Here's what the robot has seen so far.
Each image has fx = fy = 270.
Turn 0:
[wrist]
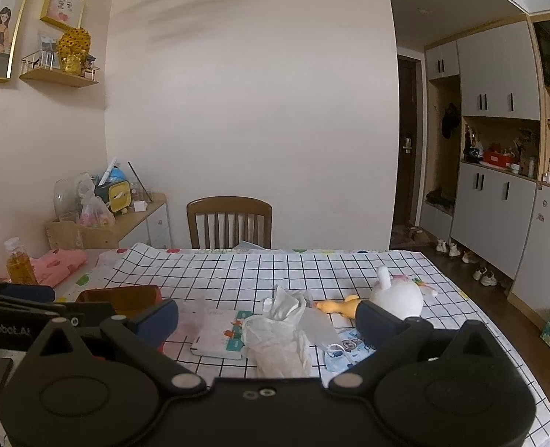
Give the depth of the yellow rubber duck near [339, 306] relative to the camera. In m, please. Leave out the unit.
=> 0.51
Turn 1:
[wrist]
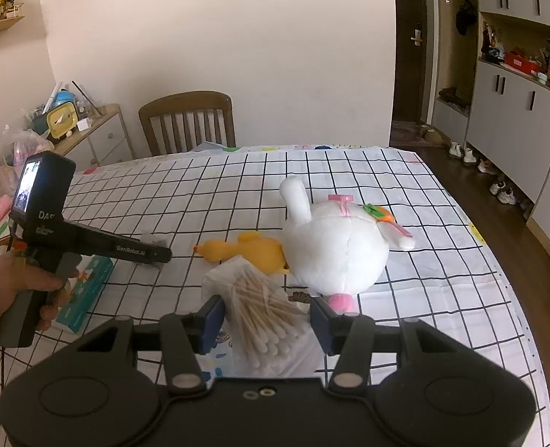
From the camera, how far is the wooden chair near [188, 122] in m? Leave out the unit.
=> 1.12
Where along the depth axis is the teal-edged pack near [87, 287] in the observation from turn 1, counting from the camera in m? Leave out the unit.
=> 0.27
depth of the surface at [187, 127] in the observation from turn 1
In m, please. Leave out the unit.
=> 1.12
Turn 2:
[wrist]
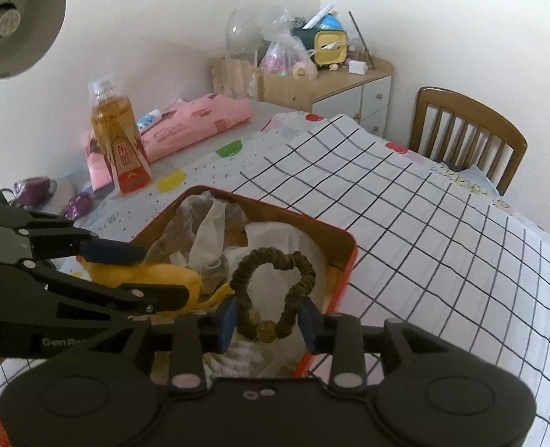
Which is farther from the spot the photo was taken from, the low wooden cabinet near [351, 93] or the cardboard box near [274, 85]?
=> low wooden cabinet
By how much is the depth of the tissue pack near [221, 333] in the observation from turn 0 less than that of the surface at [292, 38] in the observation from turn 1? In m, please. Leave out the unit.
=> 0.52
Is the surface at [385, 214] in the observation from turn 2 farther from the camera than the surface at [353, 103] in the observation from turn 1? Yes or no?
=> no
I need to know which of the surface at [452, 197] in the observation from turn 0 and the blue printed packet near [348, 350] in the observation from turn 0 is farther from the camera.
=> surface at [452, 197] in the observation from turn 0
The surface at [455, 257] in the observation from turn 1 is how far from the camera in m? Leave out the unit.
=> 0.29
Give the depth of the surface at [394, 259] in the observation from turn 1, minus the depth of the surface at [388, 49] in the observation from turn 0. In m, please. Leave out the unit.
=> -0.92
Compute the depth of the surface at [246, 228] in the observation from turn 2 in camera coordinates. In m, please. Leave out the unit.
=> 0.24
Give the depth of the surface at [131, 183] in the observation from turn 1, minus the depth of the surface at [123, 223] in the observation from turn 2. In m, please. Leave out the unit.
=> 0.15
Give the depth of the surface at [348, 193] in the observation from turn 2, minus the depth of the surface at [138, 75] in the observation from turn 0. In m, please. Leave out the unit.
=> -0.83
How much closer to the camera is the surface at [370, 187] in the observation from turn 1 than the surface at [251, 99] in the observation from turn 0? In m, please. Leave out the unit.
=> 0.87
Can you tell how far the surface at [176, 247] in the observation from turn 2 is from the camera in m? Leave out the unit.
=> 0.26
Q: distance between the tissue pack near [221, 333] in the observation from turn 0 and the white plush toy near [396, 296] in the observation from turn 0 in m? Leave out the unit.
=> 0.31
